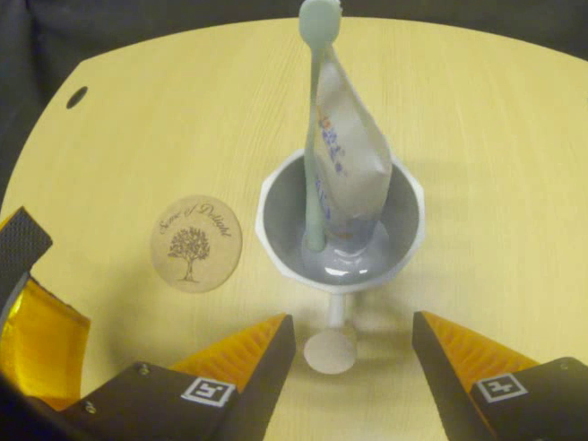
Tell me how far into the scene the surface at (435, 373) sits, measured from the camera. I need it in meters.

It's about 0.100 meters away.

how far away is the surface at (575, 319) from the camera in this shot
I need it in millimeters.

Close to 140 millimeters.

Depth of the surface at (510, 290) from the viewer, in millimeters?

167 millimeters or so.

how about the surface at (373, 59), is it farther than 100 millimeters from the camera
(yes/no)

yes

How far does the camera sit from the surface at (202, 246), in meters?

It's roughly 0.233 meters from the lens.

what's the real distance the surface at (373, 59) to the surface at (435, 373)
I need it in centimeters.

I'd say 33.2 centimeters.

